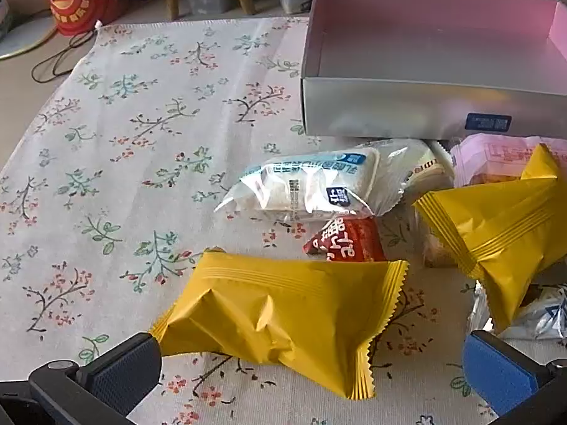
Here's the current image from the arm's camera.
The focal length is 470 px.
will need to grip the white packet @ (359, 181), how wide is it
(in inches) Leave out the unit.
1.4
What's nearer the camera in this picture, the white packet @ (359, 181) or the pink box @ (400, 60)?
white packet
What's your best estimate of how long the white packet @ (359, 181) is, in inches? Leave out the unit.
5.2
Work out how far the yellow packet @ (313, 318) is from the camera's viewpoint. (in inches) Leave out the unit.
7.4
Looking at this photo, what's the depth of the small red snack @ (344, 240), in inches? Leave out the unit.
9.0
